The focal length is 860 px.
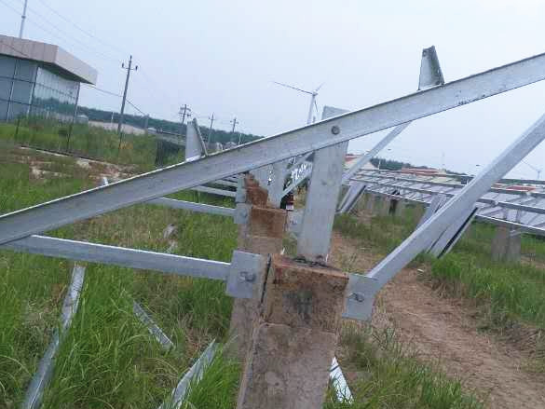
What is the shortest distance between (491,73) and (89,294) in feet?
8.65

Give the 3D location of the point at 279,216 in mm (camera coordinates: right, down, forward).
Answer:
(40, 62, 4414)

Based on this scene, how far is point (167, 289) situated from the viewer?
617cm

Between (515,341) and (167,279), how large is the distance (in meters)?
3.00

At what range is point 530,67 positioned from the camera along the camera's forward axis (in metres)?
2.80

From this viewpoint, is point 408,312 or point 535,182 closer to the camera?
point 408,312

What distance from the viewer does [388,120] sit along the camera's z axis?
270cm

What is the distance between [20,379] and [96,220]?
242 inches

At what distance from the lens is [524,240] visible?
19.0m

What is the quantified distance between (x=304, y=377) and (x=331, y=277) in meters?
0.29

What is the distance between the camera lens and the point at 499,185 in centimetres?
1485

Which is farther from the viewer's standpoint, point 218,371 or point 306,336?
point 218,371

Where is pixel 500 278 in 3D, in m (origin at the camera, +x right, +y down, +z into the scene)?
(2.47, 0.80, 9.22)

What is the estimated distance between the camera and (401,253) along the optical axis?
2.79m

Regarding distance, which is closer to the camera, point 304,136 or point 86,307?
point 304,136

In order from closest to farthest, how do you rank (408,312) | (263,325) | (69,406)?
1. (263,325)
2. (69,406)
3. (408,312)

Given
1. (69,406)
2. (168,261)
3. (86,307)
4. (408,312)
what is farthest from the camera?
(408,312)

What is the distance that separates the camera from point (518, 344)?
712cm

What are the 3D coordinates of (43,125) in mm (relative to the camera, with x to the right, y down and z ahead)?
(-10031, -3475, 38308)

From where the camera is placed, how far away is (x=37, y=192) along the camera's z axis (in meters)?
10.7

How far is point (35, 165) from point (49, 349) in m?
16.5

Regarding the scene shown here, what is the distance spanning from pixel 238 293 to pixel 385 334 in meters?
3.73

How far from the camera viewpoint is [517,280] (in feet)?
30.5
